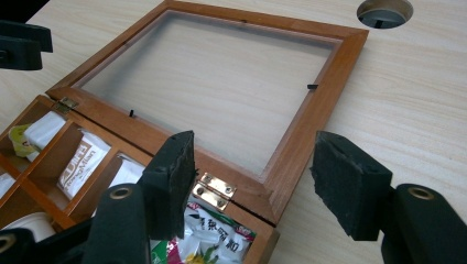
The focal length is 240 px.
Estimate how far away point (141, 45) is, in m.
0.314
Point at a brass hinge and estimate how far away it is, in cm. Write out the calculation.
Pixel: (213, 189)
Opposite edges: (207, 201), (220, 180)
Size in pixels = √((220 - 207)² + (201 - 180)²) = 25 px
Real size ≈ 1.5 cm
Depth = focal length · real size / size in pixels = 240 · 1.5 / 25 = 14.4 cm
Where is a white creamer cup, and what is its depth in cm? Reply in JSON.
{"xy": [34, 222], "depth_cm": 19.0}
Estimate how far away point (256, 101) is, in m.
0.230
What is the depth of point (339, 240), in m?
0.164
